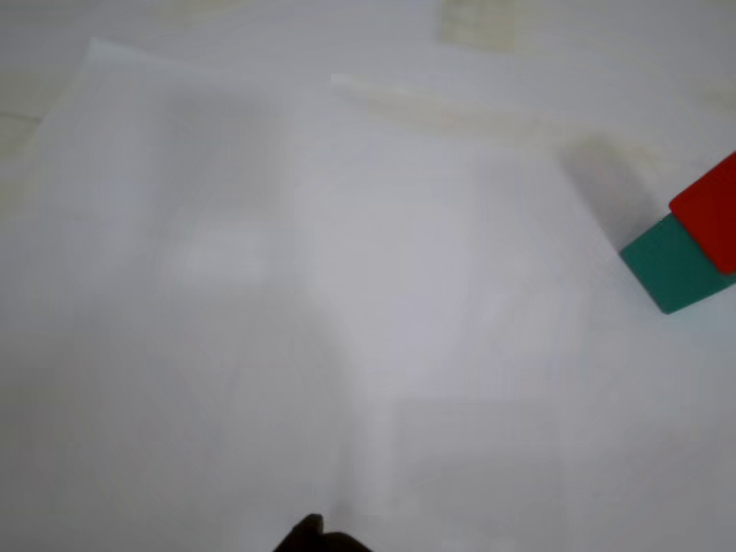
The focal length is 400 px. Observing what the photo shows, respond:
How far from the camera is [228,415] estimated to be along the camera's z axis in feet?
0.620

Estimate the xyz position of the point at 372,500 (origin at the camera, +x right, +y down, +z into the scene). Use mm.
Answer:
(16, 88, 176)

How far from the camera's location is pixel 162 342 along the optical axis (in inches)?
7.97

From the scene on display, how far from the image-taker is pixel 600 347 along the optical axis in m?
0.206

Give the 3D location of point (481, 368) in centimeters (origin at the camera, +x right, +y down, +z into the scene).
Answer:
(7.3, 3.3, 20.1)

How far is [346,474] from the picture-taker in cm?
18.0

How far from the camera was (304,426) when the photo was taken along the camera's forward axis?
0.188 meters

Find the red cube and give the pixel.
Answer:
[711,220]

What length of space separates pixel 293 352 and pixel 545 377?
0.415 ft

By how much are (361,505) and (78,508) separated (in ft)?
0.403

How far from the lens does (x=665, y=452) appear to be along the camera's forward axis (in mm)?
187

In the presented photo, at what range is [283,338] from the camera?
20.4 cm

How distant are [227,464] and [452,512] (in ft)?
0.335

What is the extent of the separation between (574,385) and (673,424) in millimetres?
49

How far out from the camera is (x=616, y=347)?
0.206 m
